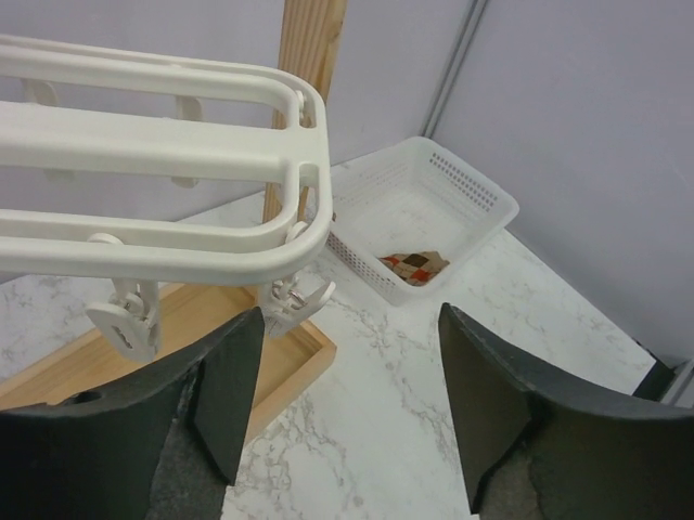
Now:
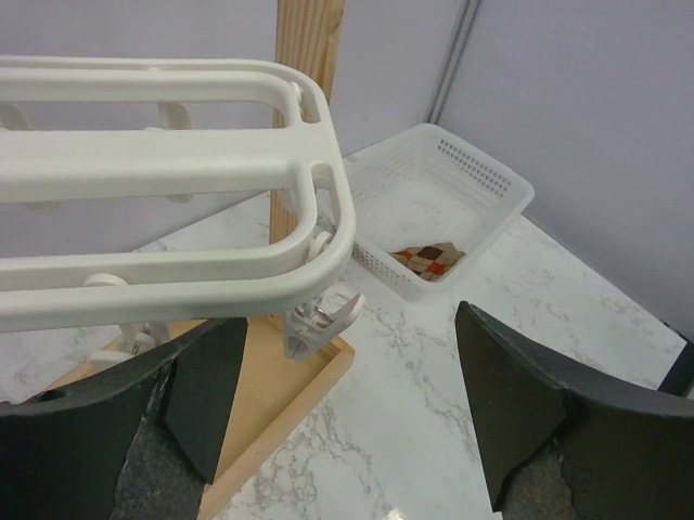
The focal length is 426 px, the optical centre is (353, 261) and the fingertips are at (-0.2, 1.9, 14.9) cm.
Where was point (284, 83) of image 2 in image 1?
[289, 91]
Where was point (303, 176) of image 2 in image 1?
[291, 170]
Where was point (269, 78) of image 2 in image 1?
[276, 84]
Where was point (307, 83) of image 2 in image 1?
[309, 91]
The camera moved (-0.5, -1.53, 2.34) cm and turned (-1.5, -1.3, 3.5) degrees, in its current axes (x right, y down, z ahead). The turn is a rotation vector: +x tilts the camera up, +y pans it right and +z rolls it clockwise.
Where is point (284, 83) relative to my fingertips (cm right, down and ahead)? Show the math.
Match in image 1: (289, 91)
Lens distortion: too large to triangulate
Depth by eye ≈ 18.3 cm
Right of the camera = (x - centre x) × depth / focal length = (284 - 353) × 18.3 / 426 = -3.0 cm
Down from the camera = (y - centre y) × depth / focal length = (83 - 261) × 18.3 / 426 = -7.6 cm
From the fingertips = (right, down, depth) - fingertips = (-3.0, -7.6, 18.3) - (-0.2, 1.9, 14.9) = (-2.8, -9.5, 3.4) cm
Between the fingers? no
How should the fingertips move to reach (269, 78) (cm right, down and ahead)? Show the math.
Match in image 1: (276, 84)
Lens distortion: too large to triangulate
Depth by eye ≈ 18.3 cm
Right of the camera = (x - centre x) × depth / focal length = (269 - 353) × 18.3 / 426 = -3.6 cm
Down from the camera = (y - centre y) × depth / focal length = (78 - 261) × 18.3 / 426 = -7.9 cm
From the fingertips = (right, down, depth) - fingertips = (-3.6, -7.9, 18.3) - (-0.2, 1.9, 14.9) = (-3.4, -9.8, 3.4) cm
Between the fingers? no
